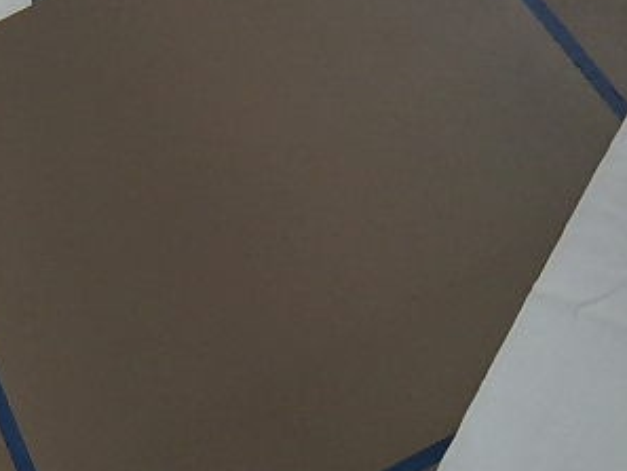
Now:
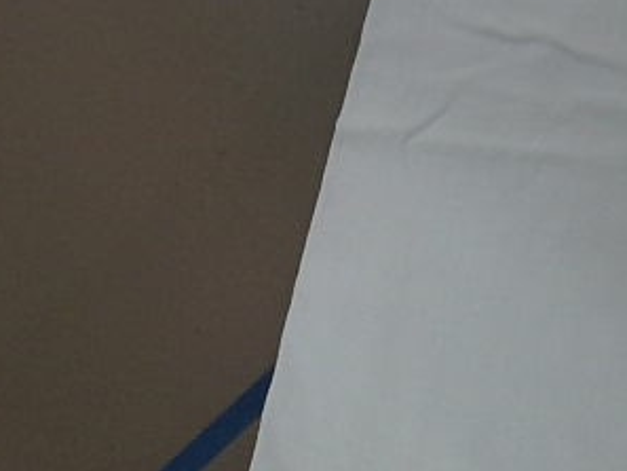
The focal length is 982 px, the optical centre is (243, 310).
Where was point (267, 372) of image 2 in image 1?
[449, 436]
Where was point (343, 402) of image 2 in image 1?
[495, 469]
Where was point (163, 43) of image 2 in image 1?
[427, 201]
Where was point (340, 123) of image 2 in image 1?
[536, 286]
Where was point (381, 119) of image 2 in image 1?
[564, 290]
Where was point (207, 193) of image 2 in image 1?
[435, 309]
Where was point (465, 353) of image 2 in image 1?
[584, 459]
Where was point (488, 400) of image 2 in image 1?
out of view
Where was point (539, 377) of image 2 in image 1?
out of view
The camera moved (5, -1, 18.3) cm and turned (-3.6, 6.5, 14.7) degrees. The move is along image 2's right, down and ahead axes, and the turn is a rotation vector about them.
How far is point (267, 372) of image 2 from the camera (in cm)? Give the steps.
In image 1: (449, 436)
Lens distortion: small
With the camera's turn undone = (449, 436) rotated by (3.6, -6.5, -14.7) degrees = (352, 332)
Parallax in x = 352 - 267 = 85 px
Pixels from centre = 352 - 243 = 109 px
Depth = (focal length * move right - pixels from centre * move ahead) / parallax = (982 * 5 - 109 * 18.3) / 85 = (4910 - 1994.7) / 85 = 2915.3 / 85 = 34.3 cm
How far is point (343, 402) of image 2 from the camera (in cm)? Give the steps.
In image 1: (495, 469)
Lens distortion: small
With the camera's turn undone = (495, 469) rotated by (3.6, -6.5, -14.7) degrees = (402, 351)
Parallax in x = 402 - 343 = 59 px
Pixels from centre = 402 - 243 = 159 px
Depth = (focal length * move right - pixels from centre * move ahead) / parallax = (982 * 5 - 159 * 18.3) / 59 = (4910 - 2909.7) / 59 = 2000.3 / 59 = 33.9 cm
